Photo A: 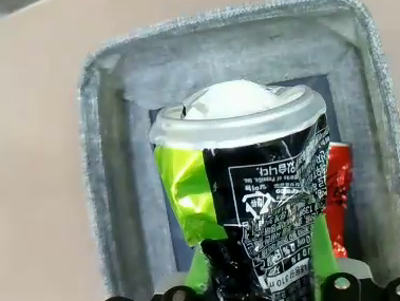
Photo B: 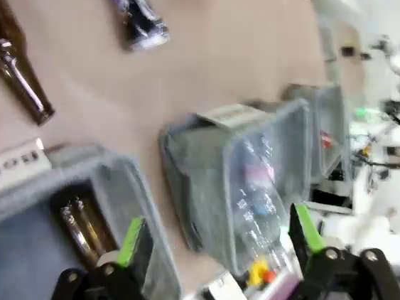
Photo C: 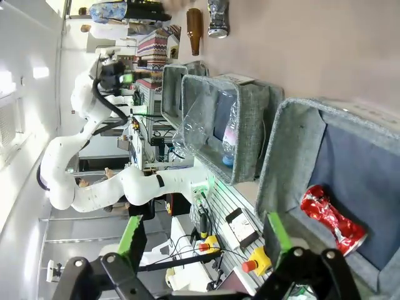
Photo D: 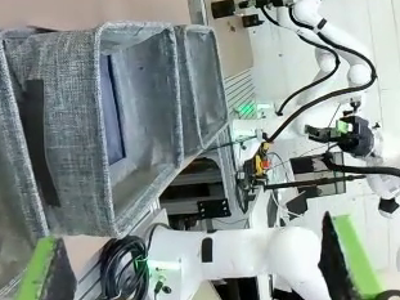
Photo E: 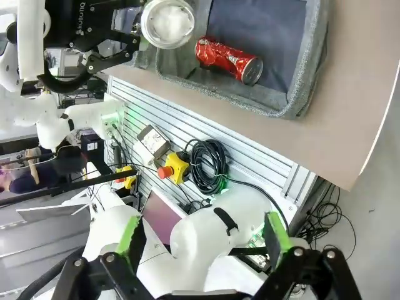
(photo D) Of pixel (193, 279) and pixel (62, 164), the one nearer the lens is pixel (62, 164).
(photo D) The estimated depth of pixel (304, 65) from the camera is 119 inches.
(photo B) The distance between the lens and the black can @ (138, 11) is 11 inches.
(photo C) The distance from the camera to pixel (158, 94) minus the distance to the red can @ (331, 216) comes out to 72 inches.
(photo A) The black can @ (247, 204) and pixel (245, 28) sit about 8 inches from each other.
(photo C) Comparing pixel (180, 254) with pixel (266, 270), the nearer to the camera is pixel (266, 270).
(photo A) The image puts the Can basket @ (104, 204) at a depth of 11 inches.
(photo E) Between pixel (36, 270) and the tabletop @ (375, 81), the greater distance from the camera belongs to pixel (36, 270).
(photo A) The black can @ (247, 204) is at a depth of 4 inches.
